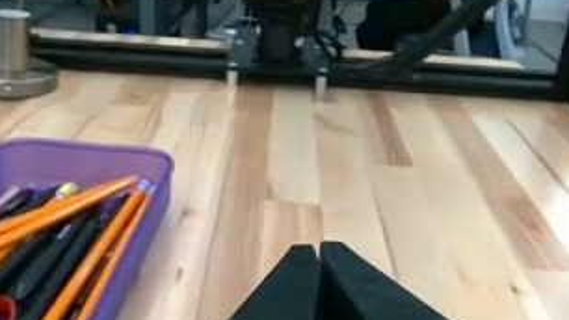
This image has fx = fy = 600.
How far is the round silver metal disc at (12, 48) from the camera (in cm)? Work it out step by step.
True span ~ 9.3 cm
Endpoints: (12, 10), (12, 99)
Apparent span = 99 - 10 = 89 px
Depth = focal length * true span / apparent span = 600 * 9.3 / 89 = 62.7 cm
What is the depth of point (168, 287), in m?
0.366
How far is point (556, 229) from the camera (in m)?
0.457
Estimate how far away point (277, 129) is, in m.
0.607
